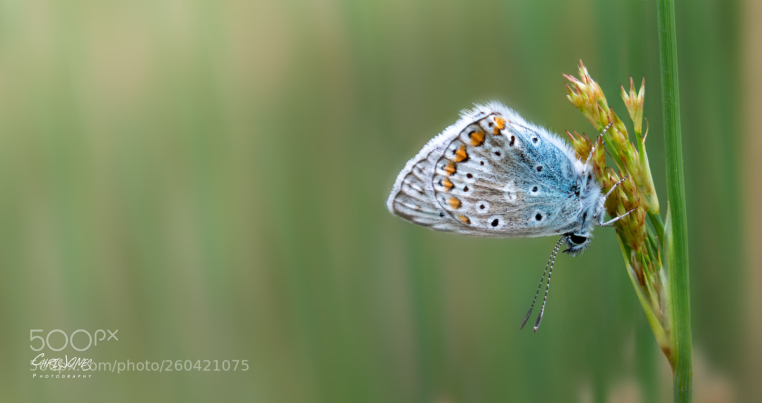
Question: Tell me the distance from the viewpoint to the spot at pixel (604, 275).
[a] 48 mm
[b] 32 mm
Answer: a

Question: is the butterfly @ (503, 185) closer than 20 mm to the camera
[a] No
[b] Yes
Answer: a

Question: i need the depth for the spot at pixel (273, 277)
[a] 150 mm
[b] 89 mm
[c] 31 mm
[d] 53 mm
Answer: d

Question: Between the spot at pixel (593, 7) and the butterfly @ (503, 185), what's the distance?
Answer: 23 mm

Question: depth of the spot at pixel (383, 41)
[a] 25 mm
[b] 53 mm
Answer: b

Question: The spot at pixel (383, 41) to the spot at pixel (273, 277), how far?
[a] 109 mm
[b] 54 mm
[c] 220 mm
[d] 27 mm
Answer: d

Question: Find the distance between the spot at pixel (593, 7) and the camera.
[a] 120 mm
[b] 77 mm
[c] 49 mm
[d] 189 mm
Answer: c

